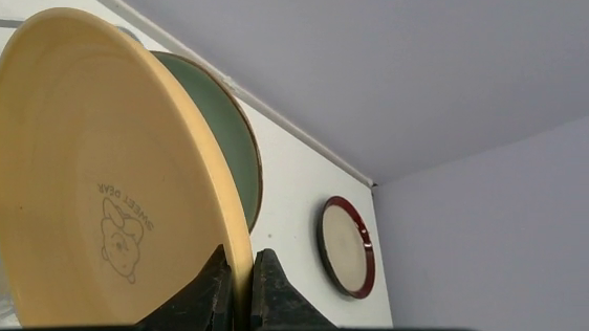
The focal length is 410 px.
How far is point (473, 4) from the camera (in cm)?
57.0
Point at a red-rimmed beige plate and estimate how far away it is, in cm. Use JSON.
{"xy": [345, 247], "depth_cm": 80.8}
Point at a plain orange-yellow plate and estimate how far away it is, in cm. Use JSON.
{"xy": [94, 190], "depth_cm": 19.9}
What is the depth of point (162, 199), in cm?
17.3
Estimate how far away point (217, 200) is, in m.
0.116
